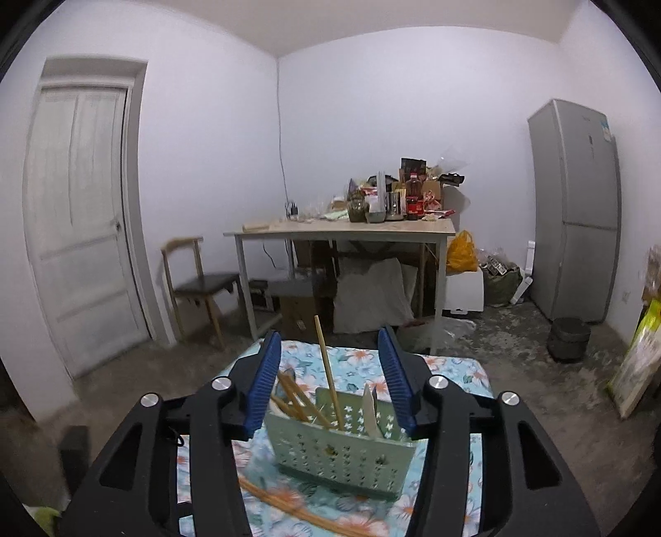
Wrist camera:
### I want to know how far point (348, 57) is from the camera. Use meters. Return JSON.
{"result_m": 1.95}

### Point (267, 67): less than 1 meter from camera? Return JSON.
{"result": false}

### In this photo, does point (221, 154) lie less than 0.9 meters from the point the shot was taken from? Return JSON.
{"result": false}

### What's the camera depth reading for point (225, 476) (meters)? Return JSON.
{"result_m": 0.04}

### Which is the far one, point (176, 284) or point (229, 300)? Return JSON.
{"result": "point (229, 300)"}

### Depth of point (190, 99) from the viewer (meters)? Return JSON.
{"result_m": 1.43}

